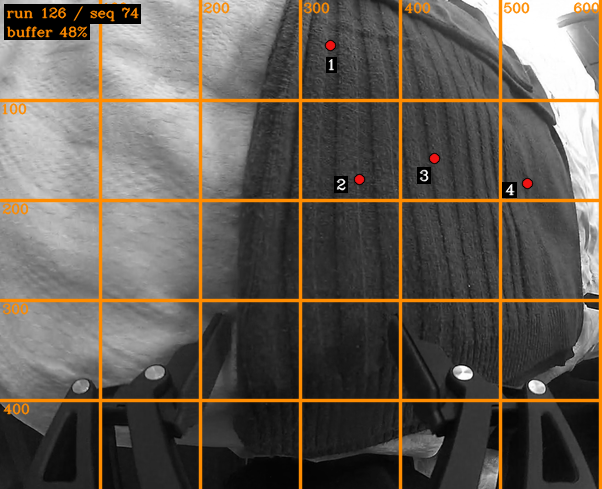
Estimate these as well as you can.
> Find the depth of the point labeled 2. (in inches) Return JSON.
{"estimate_in": 5.4}
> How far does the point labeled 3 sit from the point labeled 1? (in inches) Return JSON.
{"estimate_in": 3.9}
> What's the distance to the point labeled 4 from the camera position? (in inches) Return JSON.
{"estimate_in": 8.1}
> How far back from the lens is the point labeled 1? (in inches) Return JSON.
{"estimate_in": 5.6}
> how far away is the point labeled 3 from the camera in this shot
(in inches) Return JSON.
{"estimate_in": 6.2}
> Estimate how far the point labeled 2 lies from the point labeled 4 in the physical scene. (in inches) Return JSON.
{"estimate_in": 8.3}
